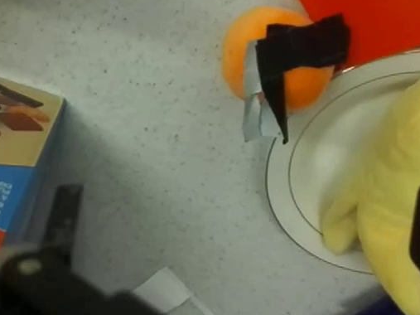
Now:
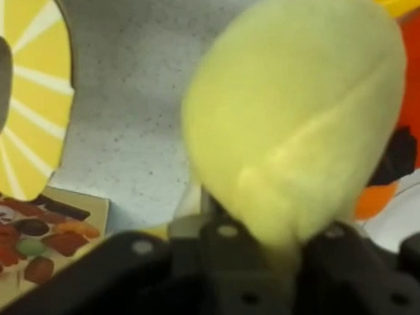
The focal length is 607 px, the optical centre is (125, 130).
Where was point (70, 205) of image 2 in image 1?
[24, 95]
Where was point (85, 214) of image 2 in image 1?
[38, 104]
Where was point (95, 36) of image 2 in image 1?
out of view
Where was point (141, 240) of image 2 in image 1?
on the gripper
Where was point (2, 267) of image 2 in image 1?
out of view
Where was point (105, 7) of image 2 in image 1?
out of view
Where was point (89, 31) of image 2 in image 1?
out of view
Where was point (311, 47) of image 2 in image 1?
out of view
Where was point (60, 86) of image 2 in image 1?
out of view
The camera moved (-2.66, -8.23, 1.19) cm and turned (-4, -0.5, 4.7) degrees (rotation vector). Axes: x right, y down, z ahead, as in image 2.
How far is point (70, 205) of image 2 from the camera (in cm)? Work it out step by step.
Same point in image 1: (24, 95)
Lens distortion: small
Without the rotation = (24, 95) rotated by (4, 0.5, -4.7) degrees = (25, 61)
Shift in y = 61 − 205 = -144 px
Pixels from centre = 61 − 130 = -69 px
Depth = (focal length × move down − pixels from centre × move ahead) ÷ shift = (607 × (-8.23) − (-69) × 1.19) ÷ (-144) = (-4995.61 − (-82.11)) ÷ (-144) = -4913.5 ÷ (-144) = 34.1 cm
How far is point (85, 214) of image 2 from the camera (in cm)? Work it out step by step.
Same point in image 1: (38, 104)
Lens distortion: small
Without the rotation = (38, 104) rotated by (4, 0.5, -4.7) degrees = (39, 69)
Shift in y = 69 − 214 = -145 px
Pixels from centre = 69 − 130 = -61 px
Depth = (focal length × move down − pixels from centre × move ahead) ÷ shift = (607 × (-8.23) − (-61) × 1.19) ÷ (-145) = (-4995.61 − (-72.59)) ÷ (-145) = -4923.02 ÷ (-145) = 34.0 cm
